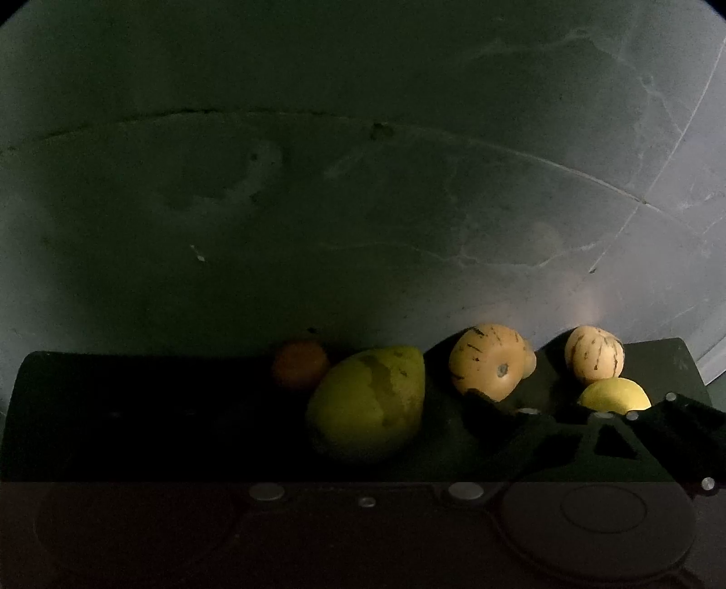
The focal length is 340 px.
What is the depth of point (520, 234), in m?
0.136
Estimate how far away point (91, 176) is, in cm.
7.8
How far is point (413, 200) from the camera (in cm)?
11.5
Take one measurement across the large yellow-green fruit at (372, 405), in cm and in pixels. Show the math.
Real span ≈ 5.0 cm
Endpoints: (307, 405), (423, 405)
Span in pixels = 423 - 307 = 116 px
